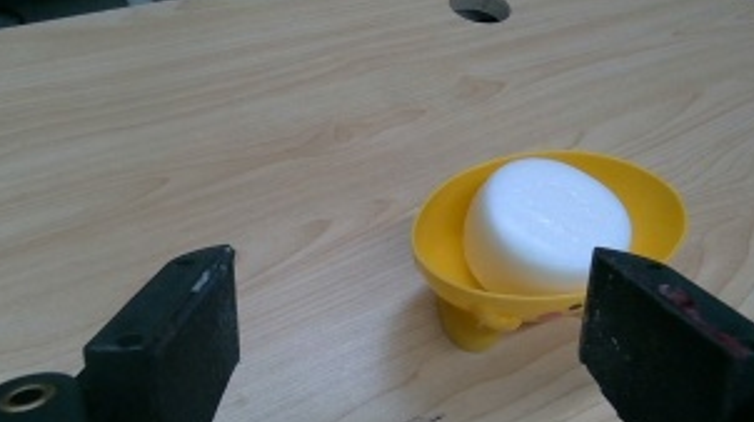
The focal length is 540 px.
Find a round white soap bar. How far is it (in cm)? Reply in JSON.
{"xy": [545, 213], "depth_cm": 21.8}
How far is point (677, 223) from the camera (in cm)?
23.1
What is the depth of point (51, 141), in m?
0.30
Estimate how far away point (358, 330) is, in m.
0.25
